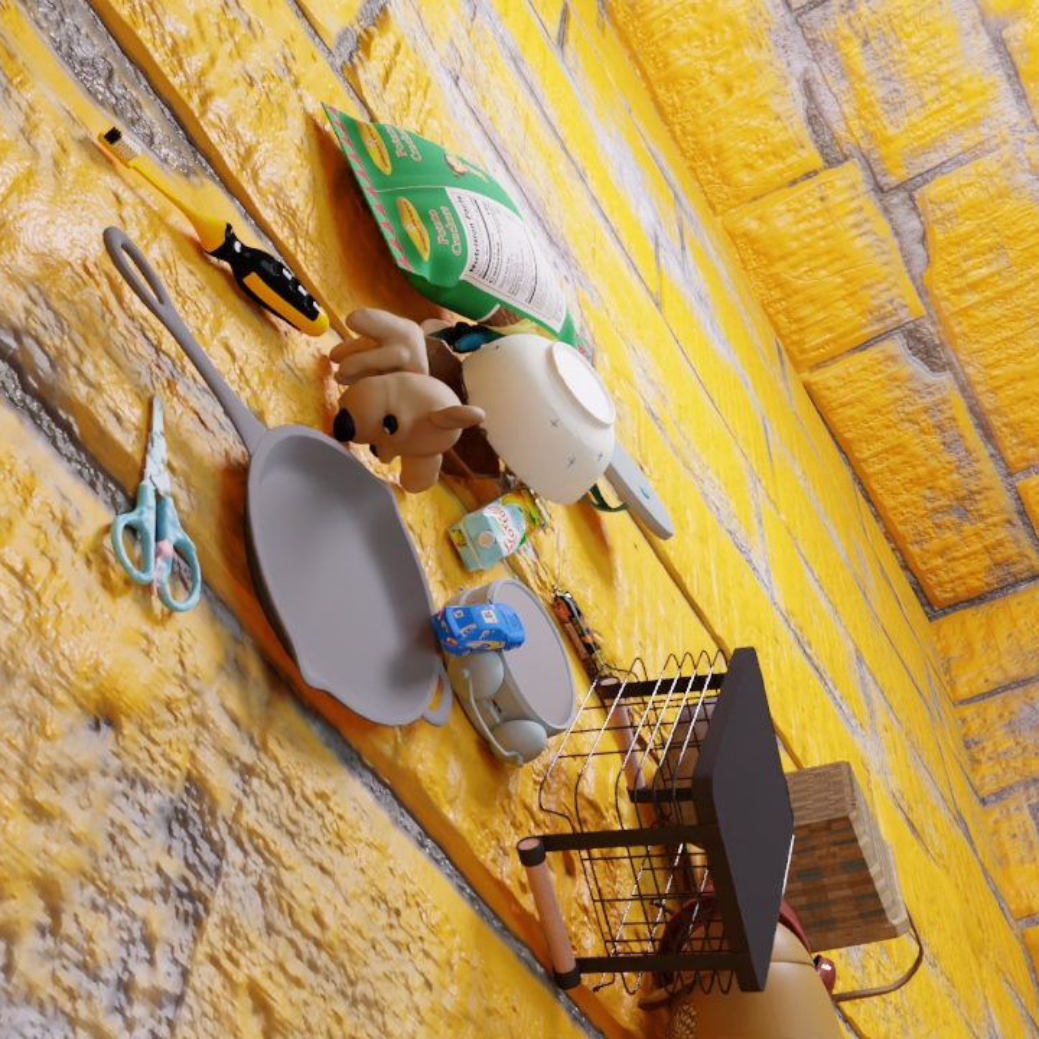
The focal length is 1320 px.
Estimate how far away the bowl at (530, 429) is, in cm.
110.0
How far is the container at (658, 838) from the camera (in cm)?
93.2
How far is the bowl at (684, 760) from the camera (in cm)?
116.2
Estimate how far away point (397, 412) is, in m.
0.863
